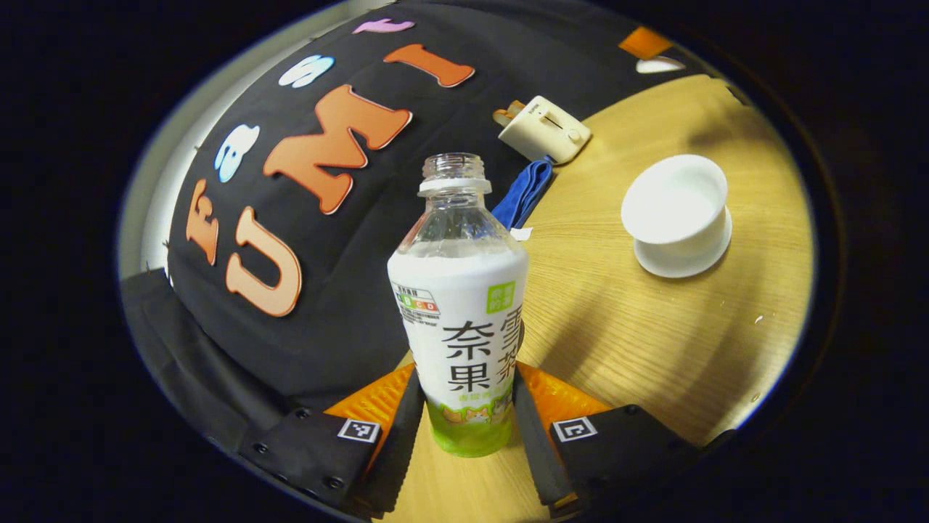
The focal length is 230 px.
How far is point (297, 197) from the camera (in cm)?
45.8
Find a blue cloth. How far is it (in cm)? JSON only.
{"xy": [514, 208], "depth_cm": 46.7}
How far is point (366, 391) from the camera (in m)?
0.096
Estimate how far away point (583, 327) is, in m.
0.175
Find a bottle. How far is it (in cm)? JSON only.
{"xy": [459, 260], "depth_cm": 7.6}
